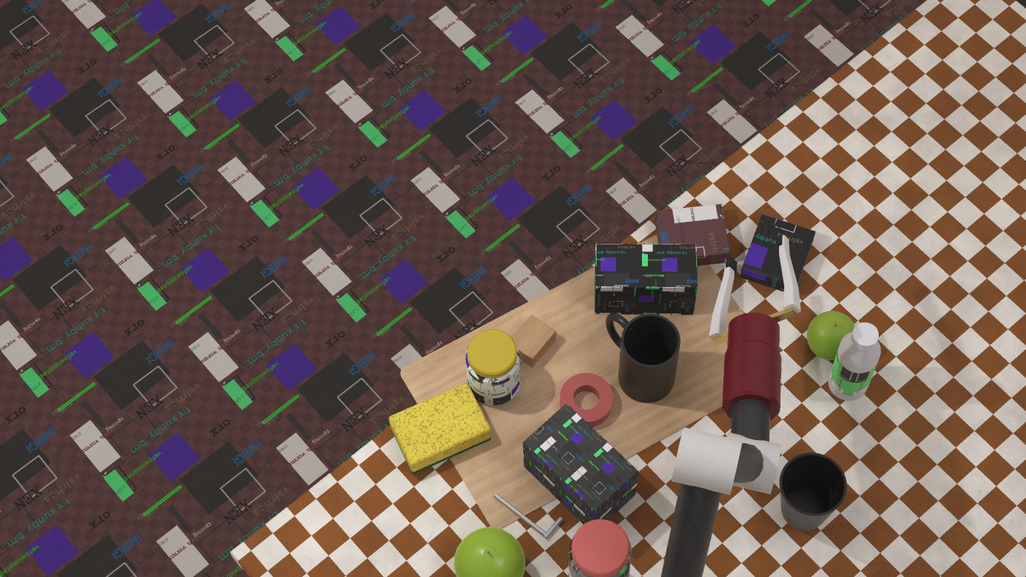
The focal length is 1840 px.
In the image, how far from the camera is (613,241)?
332.6 cm

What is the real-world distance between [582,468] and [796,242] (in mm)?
427

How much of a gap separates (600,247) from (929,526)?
513 millimetres

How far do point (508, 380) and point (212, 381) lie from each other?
1.152 meters

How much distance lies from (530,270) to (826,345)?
1132 millimetres

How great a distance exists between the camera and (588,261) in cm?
330.9

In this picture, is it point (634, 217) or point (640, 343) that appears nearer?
point (640, 343)

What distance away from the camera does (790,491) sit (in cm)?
218.9

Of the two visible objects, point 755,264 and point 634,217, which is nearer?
point 755,264

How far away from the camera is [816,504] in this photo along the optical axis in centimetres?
218.6

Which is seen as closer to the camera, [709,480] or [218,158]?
[709,480]

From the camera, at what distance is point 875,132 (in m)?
2.414

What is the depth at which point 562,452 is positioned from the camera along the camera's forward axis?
213.7 cm

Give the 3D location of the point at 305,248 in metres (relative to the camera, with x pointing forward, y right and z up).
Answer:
(3.332, -0.375, 0.072)

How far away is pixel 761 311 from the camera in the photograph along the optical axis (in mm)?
2303

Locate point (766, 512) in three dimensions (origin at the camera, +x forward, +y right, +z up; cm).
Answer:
(218.7, 30.1, -26.6)

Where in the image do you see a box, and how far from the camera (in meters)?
(695, 231), 2.322 meters

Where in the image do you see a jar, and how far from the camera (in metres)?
[493,367], 2.170 metres

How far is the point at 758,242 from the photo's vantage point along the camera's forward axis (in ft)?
7.597
